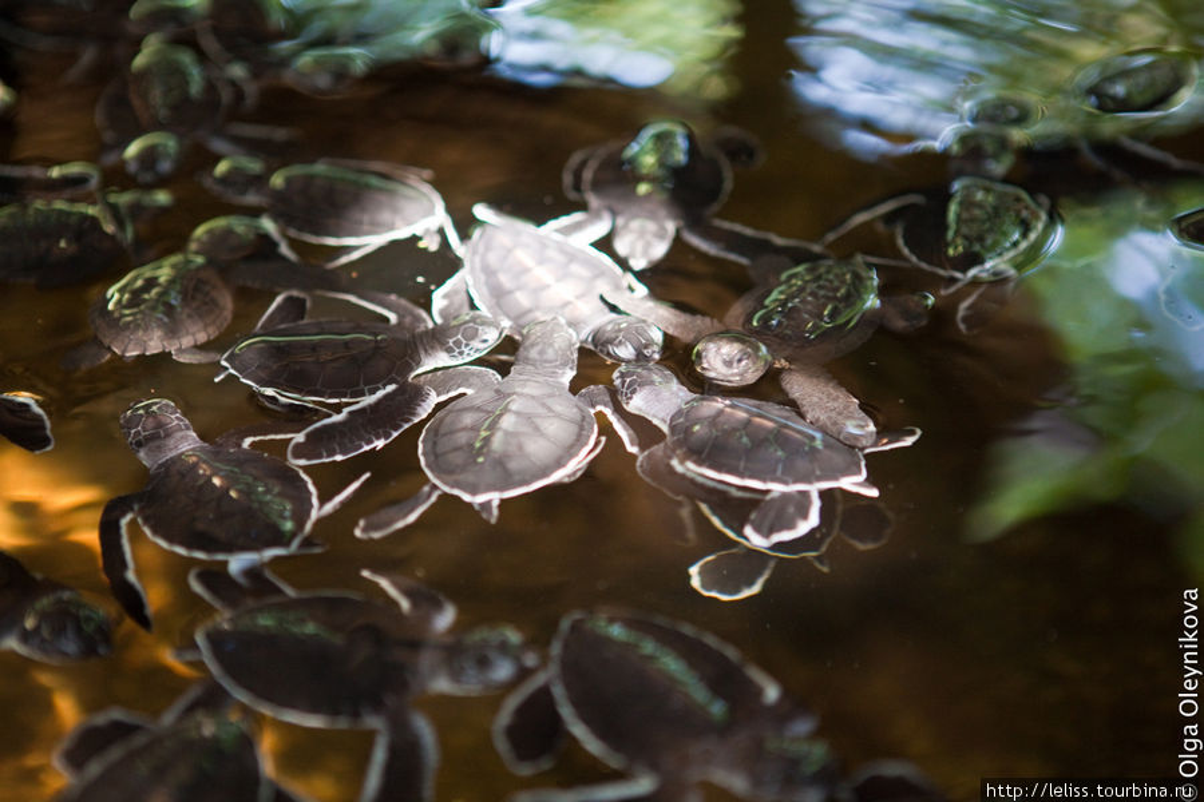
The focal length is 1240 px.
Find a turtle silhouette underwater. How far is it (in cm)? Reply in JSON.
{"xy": [360, 374], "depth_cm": 31.4}
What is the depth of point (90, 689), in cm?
27.4
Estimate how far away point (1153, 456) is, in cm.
31.5
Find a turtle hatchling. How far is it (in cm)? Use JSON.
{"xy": [793, 333], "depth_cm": 32.8}
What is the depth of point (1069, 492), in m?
0.306
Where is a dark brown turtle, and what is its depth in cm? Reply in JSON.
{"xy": [205, 500], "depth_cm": 29.0}
